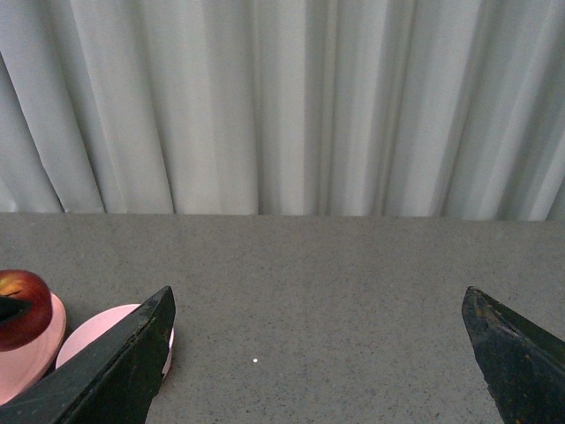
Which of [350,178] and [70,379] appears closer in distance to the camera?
[70,379]

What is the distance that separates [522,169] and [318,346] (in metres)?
0.559

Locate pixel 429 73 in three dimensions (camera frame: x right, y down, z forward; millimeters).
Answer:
(253, -246, 602)

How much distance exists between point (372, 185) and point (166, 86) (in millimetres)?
425

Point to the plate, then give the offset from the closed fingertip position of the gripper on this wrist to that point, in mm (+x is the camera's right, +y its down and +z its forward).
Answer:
[45,349], offset (-302, 142, 331)

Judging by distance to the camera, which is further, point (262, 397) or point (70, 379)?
point (262, 397)

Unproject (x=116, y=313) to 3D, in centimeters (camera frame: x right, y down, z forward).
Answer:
(-20.5, 11.9, 43.1)

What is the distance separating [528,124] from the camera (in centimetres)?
62.6

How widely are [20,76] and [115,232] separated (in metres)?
0.296

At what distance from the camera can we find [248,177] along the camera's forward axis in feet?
2.250

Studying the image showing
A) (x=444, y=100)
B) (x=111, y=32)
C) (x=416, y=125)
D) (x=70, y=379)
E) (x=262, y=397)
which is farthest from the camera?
(x=416, y=125)

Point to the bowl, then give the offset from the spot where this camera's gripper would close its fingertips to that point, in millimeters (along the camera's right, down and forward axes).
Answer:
(94, 328), offset (-233, 111, 317)

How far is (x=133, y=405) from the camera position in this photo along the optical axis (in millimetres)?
79

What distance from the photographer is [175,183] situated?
2.293ft

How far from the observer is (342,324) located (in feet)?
1.535

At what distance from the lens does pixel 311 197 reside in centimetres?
71.8

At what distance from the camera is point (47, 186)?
27.40 inches

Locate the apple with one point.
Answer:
(19,310)

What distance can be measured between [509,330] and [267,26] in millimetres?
588

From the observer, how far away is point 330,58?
1.976 feet
